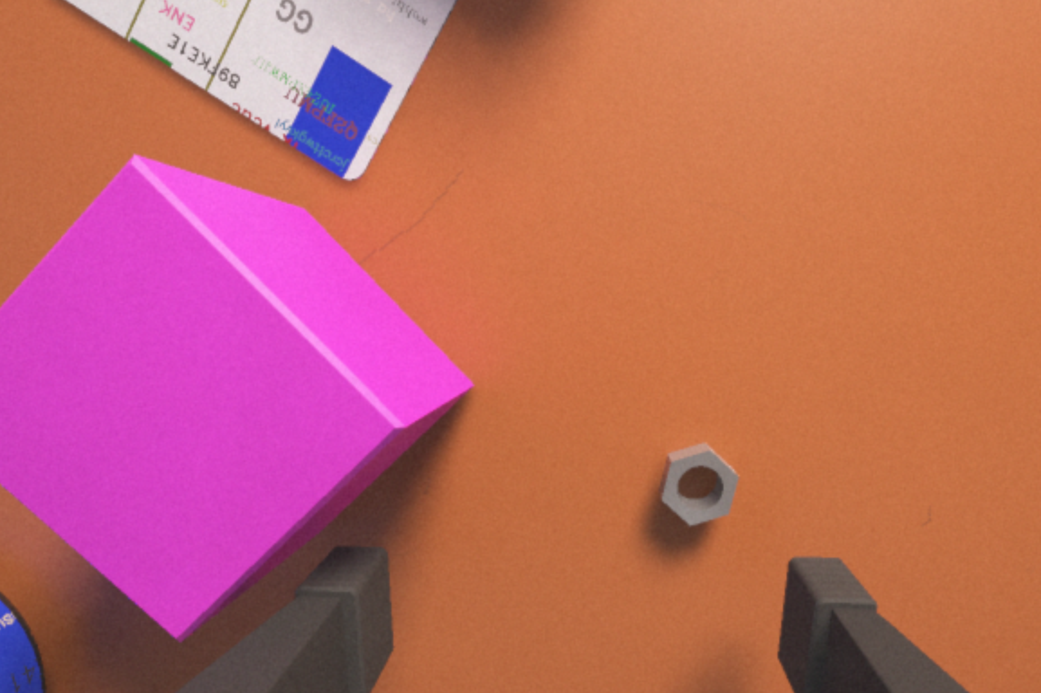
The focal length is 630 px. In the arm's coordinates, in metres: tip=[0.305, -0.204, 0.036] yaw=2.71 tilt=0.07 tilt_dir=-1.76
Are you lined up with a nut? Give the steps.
Nut: at (708, 502)
Going straight down, the gripper lands at: (590, 558)
Error right in the picture: about 0.022 m
Error up in the picture: about 0.014 m
Picture right, in the arm's axes = (cos(yaw), sin(yaw)) = (cos(2.71), sin(2.71)) = (-0.908, 0.418)
Picture up, in the arm's axes = (-sin(yaw), cos(yaw)) = (-0.418, -0.908)
Move = error right * picture right + error up * picture up = 0.022 * (-0.908, 0.418) + 0.014 * (-0.418, -0.908) = (-0.026, -0.004) m
Target = tip + move = (0.305, -0.204) + (-0.026, -0.004) = (0.279, -0.208) m
Distance to move = sqrt((-0.026)^2 + (-0.004)^2) = 0.026 m
Lined up (within 0.02 m)? 0.026 >= 0.02, so no
